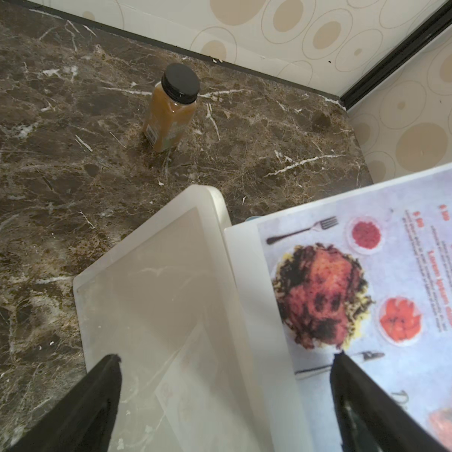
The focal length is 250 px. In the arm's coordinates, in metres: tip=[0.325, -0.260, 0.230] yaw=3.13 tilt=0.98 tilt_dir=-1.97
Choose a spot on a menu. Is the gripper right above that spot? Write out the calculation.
Menu: pixel (429, 274)
Where the gripper would land: (126, 352)
Offset right in the image: about 0.071 m
Offset up in the image: about 0.032 m
Image right, in the arm's axes = (cos(yaw), sin(yaw)) = (cos(3.13), sin(3.13)) = (-1.000, 0.012)
Image up, in the arm's axes = (-sin(yaw), cos(yaw)) = (-0.012, -1.000)
Move = offset right * image right + offset up * image up = 0.071 * (-1.000, 0.012) + 0.032 * (-0.012, -1.000) = (-0.071, -0.031) m
Target = tip + move = (0.325, -0.260) + (-0.071, -0.031) = (0.254, -0.291) m
Distance to move = sqrt((-0.071)^2 + (-0.031)^2) = 0.077 m
Lined up (within 0.02 m)? 0.077 >= 0.02, so no
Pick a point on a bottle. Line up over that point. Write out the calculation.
Bottle: pixel (173, 104)
Where the gripper would land: (126, 352)
Offset right in the image: about 0.003 m
Offset up in the image: about 0.245 m
Image right, in the arm's axes = (cos(yaw), sin(yaw)) = (cos(3.13), sin(3.13)) = (-1.000, 0.012)
Image up, in the arm's axes = (-sin(yaw), cos(yaw)) = (-0.012, -1.000)
Move = offset right * image right + offset up * image up = 0.003 * (-1.000, 0.012) + 0.245 * (-0.012, -1.000) = (-0.006, -0.245) m
Target = tip + move = (0.325, -0.260) + (-0.006, -0.245) = (0.319, -0.505) m
Distance to move = sqrt((-0.006)^2 + (-0.245)^2) = 0.245 m
Lined up before moving (within 0.02 m)? 0.245 >= 0.02, so no
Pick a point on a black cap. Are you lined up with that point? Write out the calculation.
Black cap: pixel (180, 82)
Where the gripper would land: (126, 352)
Offset right in the image: about 0.004 m
Offset up in the image: about 0.259 m
Image right, in the arm's axes = (cos(yaw), sin(yaw)) = (cos(3.13), sin(3.13)) = (-1.000, 0.012)
Image up, in the arm's axes = (-sin(yaw), cos(yaw)) = (-0.012, -1.000)
Move = offset right * image right + offset up * image up = 0.004 * (-1.000, 0.012) + 0.259 * (-0.012, -1.000) = (-0.007, -0.259) m
Target = tip + move = (0.325, -0.260) + (-0.007, -0.259) = (0.318, -0.519) m
Distance to move = sqrt((-0.007)^2 + (-0.259)^2) = 0.259 m
Lined up (within 0.02 m)? 0.259 >= 0.02, so no
